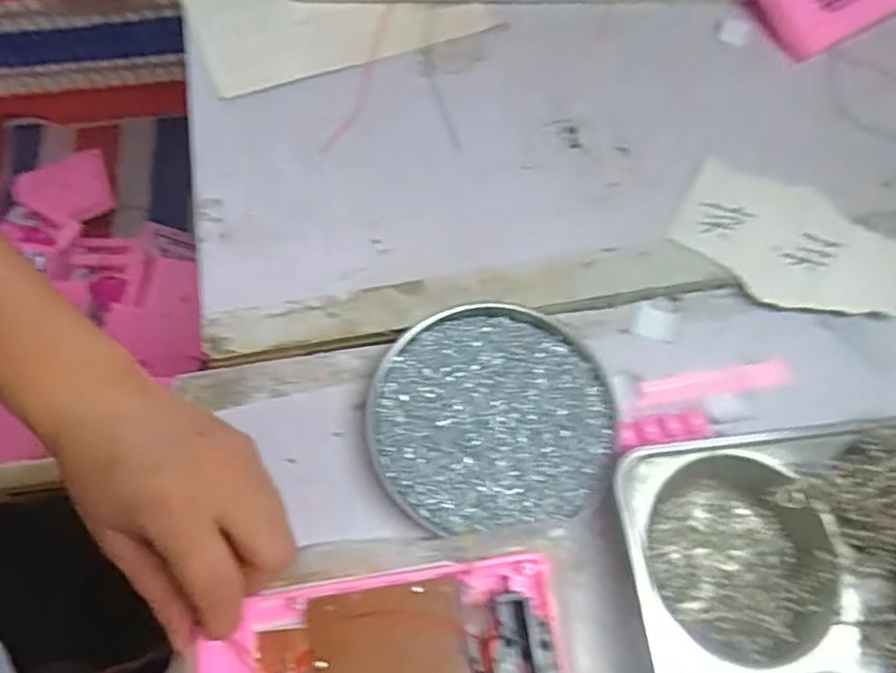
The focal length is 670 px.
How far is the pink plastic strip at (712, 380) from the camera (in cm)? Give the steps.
Endpoints: (633, 396), (790, 368)
Physical span ~ 9.5 cm
Span in the image = sqrt((790 - 633)**2 + (396 - 368)**2) = 159 px
Depth = focal length * physical span / span in the image = 670 * 9.5 / 159 = 40.0 cm
